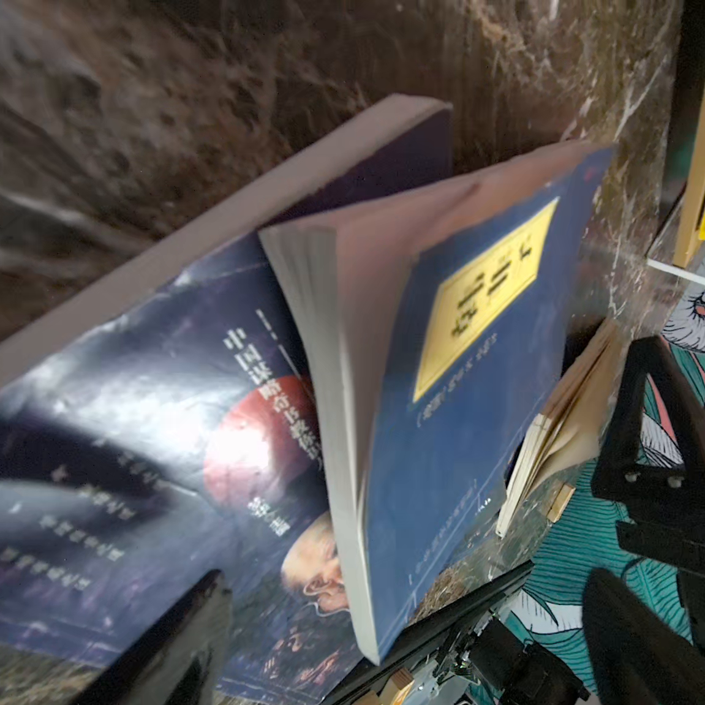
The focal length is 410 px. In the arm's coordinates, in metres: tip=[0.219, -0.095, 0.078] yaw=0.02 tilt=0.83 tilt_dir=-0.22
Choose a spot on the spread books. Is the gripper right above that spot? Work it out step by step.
Spread books: pixel (49, 476)
Spot straight below the gripper: (346, 540)
Offset right in the image ≈ -0.041 m
Offset up in the image ≈ 0.033 m
Image right, in the arm's axes = (cos(yaw), sin(yaw)) = (cos(0.02), sin(0.02)) = (1.000, 0.020)
Image up, in the arm's axes = (-sin(yaw), cos(yaw)) = (-0.020, 1.000)
Move = offset right * image right + offset up * image up = -0.041 * (1.000, 0.020) + 0.033 * (-0.020, 1.000) = (-0.042, 0.032) m
New position = tip + move = (0.219, -0.095) + (-0.042, 0.032) = (0.177, -0.063) m
Distance to move = sqrt((-0.042)^2 + 0.032^2) = 0.053 m
Lined up (within 0.02 m)? 0.053 >= 0.02, so no
